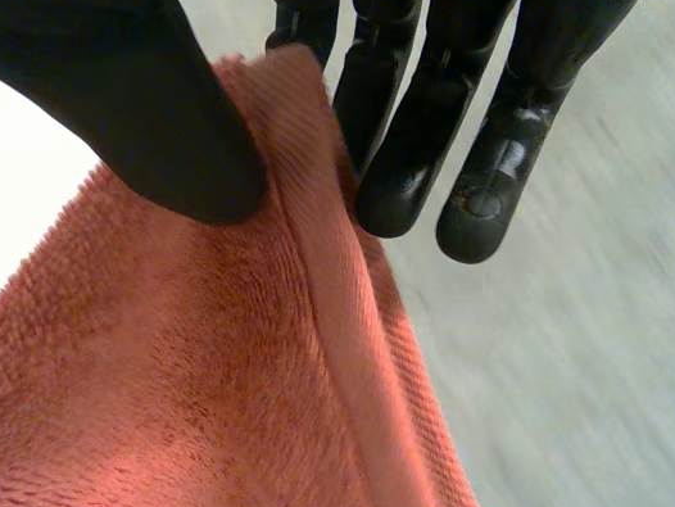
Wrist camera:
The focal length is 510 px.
The camera sees the spot at (510,466) at a depth of 53.9 cm.
In this image, the depth of the spot at (646,5) is roughly 53.2 cm.
Going straight from the spot at (610,283) to the spot at (646,5) covers 29.0 cm.
In this image, the depth of the spot at (608,182) is roughly 53.0 cm.
By my estimate, the spot at (648,455) is 49.9 cm from the camera.
